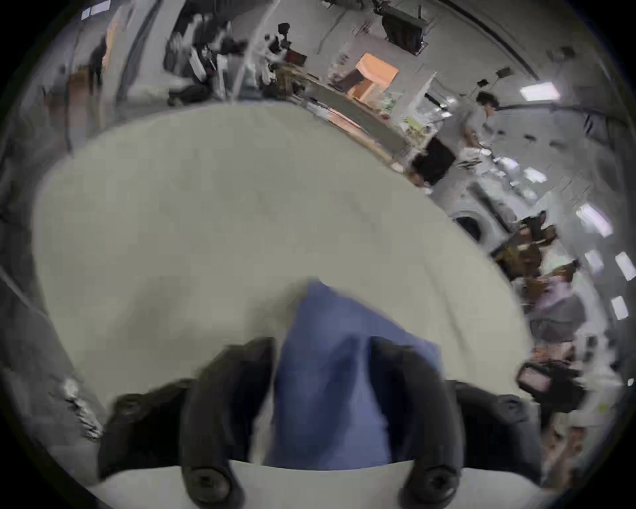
Question: What's the depth to the point at 483,231? Reply in plain English.
Answer: The depth is 111.6 centimetres.

Question: The point at 382,131 from the point at 467,230, distance? Reply in plain English.
Answer: It comes to 100.8 centimetres.

Question: So how far away from us is the point at 468,267 in this picture? Reply in plain English.
Answer: Roughly 51.1 centimetres from the viewpoint.

